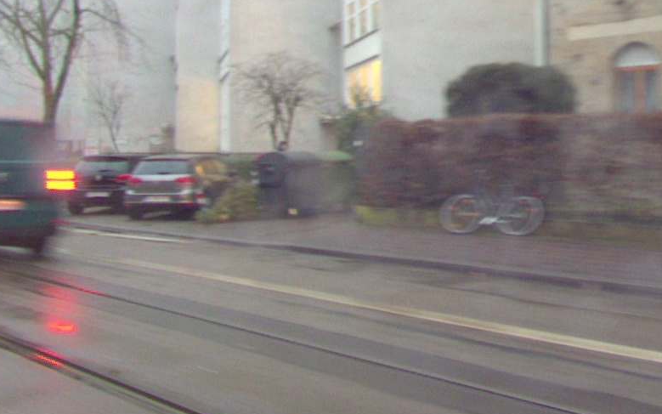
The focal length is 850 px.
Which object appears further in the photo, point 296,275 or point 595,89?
point 595,89

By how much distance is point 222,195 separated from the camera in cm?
1961

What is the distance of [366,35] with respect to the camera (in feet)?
90.1

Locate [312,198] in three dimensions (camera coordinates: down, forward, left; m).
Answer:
(-0.19, 19.33, 0.36)

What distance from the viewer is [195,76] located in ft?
121

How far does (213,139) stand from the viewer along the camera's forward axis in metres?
37.3

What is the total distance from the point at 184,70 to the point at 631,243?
27.8 meters

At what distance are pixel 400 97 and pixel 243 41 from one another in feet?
27.9

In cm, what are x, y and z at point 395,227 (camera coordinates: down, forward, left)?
(38, 1589, -122)

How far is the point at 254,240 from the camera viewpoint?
15.6m

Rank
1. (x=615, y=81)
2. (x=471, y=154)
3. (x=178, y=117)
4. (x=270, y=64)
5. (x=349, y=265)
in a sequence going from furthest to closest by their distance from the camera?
(x=178, y=117)
(x=270, y=64)
(x=615, y=81)
(x=471, y=154)
(x=349, y=265)

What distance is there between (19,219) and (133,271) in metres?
1.45

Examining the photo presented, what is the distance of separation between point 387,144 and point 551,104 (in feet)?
10.7

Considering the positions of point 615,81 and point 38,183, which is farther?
point 615,81

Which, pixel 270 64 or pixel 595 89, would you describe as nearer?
pixel 595 89

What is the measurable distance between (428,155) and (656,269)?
6.15 meters

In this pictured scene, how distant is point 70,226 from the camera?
11956 mm

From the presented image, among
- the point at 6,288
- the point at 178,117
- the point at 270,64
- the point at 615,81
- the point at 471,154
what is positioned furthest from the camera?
the point at 178,117

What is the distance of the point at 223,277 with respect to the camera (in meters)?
11.1

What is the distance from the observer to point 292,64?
32.2 metres

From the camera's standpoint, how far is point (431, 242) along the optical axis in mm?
13632

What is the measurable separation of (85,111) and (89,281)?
4516 cm

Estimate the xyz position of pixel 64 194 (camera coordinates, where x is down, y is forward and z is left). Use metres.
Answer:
(-0.19, 11.80, 3.31)
